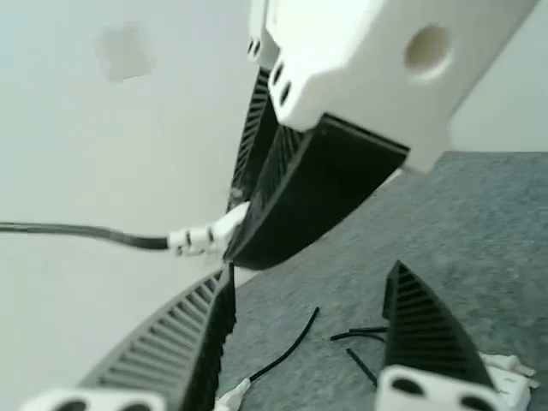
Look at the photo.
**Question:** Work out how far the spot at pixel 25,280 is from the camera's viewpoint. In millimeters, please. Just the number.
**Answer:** 431

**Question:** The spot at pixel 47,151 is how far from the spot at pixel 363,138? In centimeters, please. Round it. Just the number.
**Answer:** 45

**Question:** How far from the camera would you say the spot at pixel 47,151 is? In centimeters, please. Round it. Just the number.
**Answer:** 43

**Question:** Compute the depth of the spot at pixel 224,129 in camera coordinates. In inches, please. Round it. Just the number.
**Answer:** 22

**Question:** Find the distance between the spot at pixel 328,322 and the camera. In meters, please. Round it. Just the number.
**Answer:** 0.44

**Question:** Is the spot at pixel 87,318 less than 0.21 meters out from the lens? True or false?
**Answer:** false

